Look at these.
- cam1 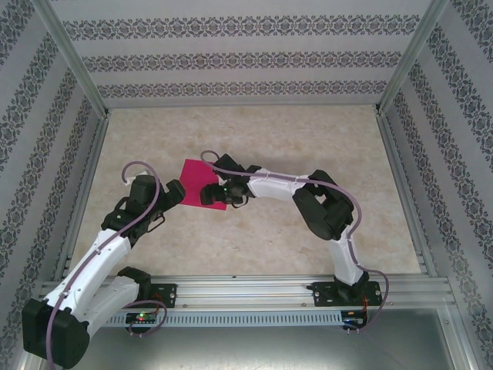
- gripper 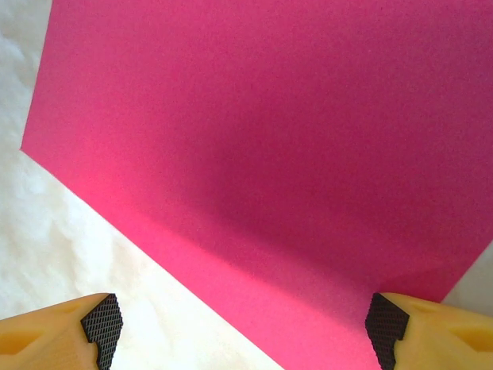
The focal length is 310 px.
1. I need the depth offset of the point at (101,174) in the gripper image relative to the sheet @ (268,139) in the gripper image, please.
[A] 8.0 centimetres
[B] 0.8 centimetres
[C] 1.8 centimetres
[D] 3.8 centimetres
[D] 3.8 centimetres
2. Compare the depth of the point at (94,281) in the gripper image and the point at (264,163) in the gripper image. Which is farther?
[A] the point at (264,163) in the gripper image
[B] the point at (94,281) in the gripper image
[B] the point at (94,281) in the gripper image
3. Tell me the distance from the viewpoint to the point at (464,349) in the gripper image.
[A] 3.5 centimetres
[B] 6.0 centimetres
[B] 6.0 centimetres
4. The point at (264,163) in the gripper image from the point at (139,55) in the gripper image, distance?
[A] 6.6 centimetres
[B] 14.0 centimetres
[A] 6.6 centimetres
